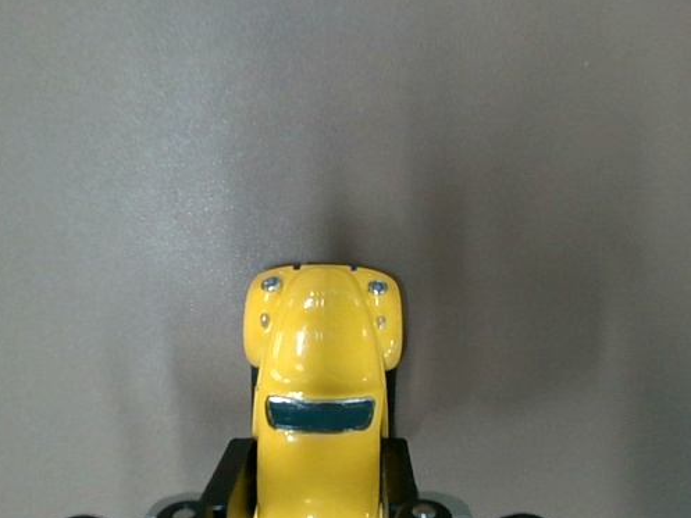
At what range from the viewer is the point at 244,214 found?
168 mm

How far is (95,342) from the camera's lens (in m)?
0.17

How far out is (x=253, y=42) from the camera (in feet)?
0.53

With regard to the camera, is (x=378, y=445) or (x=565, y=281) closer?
(x=378, y=445)

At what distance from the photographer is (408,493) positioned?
0.13 metres

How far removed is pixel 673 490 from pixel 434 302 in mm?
109

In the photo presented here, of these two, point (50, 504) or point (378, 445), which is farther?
point (50, 504)

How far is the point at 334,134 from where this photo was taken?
167mm

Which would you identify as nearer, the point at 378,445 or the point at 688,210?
the point at 378,445

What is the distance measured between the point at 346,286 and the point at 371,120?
53 millimetres

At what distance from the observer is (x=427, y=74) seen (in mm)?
165

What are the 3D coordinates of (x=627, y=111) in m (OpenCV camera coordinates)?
(0.089, -0.047, 0.169)

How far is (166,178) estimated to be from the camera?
16.6 centimetres

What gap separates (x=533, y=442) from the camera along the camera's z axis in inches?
7.09

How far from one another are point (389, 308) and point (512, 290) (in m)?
0.04

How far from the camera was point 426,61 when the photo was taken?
0.17 meters

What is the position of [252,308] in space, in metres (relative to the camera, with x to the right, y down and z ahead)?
(-0.027, 0.015, 0.158)

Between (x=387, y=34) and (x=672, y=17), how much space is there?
8.9cm

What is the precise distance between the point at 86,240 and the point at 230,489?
0.09 m

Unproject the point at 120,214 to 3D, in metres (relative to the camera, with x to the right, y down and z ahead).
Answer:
(-0.070, -0.014, 0.167)

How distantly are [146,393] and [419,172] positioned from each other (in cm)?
11.2
